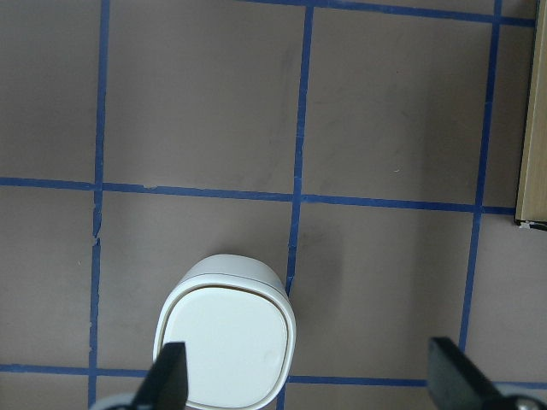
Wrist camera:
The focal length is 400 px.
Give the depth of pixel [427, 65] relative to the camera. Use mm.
484 mm from the camera.
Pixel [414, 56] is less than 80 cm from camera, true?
Yes
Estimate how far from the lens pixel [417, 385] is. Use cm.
Roughly 52.4 cm.
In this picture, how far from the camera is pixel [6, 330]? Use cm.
Depth: 49.1 cm.
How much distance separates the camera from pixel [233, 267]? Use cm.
40.8 cm.
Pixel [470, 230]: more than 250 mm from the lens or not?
Yes
